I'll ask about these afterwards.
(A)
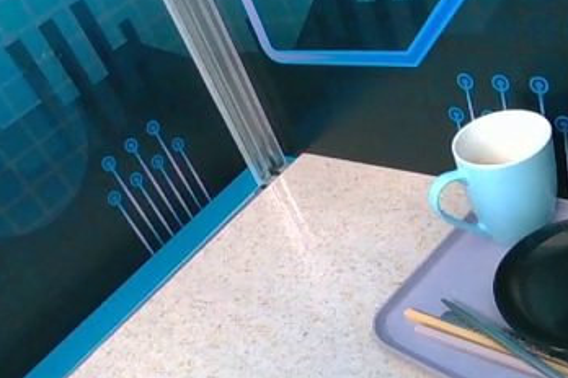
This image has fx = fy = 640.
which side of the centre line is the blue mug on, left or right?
right
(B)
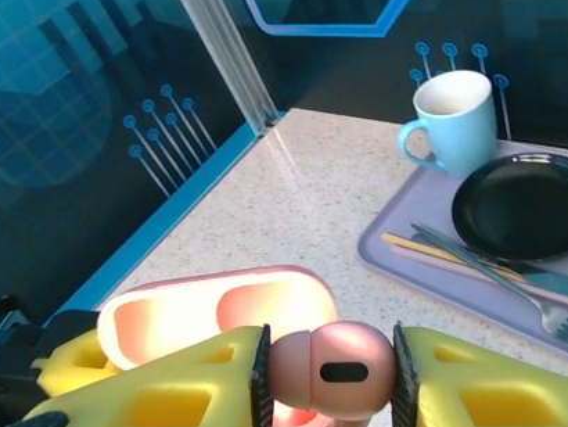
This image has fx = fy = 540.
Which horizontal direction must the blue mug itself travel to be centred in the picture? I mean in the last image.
left
